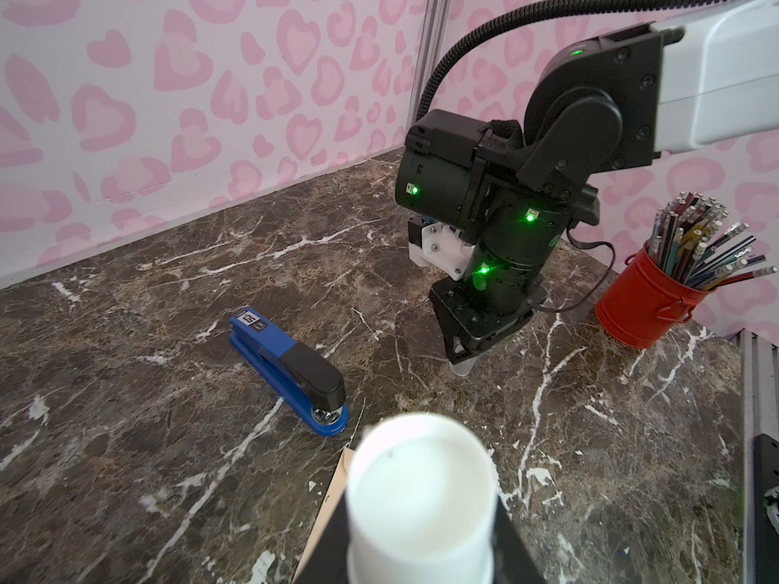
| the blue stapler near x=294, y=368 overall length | 15.1cm |
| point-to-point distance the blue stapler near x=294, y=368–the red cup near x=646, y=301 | 43.2cm |
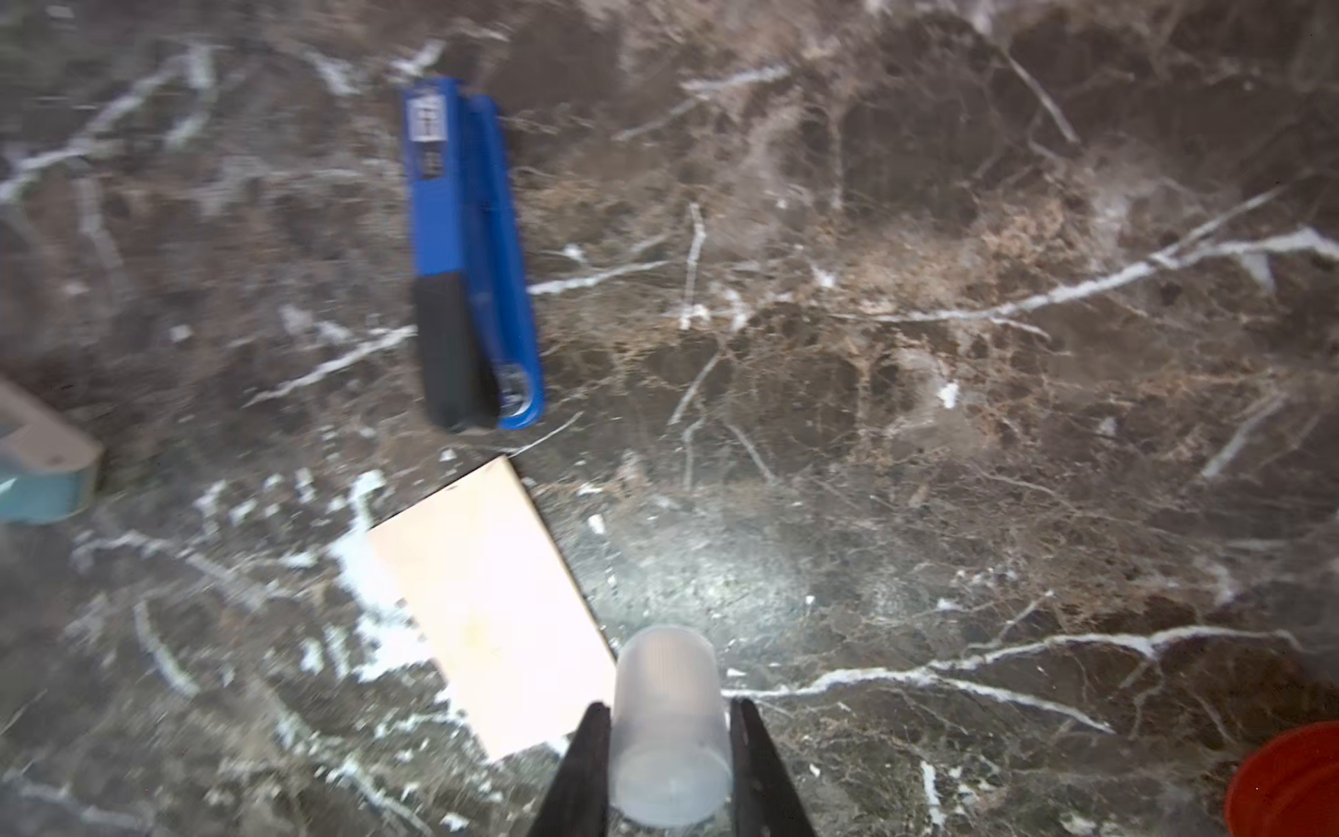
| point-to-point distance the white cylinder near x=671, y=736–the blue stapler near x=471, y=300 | 17.5cm |
